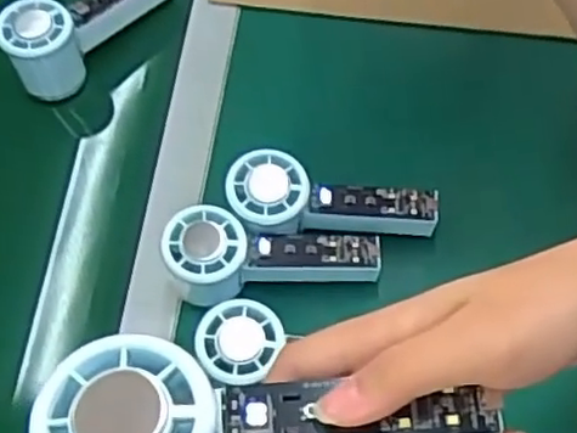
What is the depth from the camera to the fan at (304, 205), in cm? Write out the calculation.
Opposite edges: (224, 191), (439, 197)
Physical size across the line of sight ≈ 15.6 cm
Apparent size = √((439 - 224)² + (197 - 191)²) = 215 px
Focal length ≈ 800 px
Distance from the camera = focal length · physical size / apparent size = 800 · 15.6 / 215 = 58.0 cm
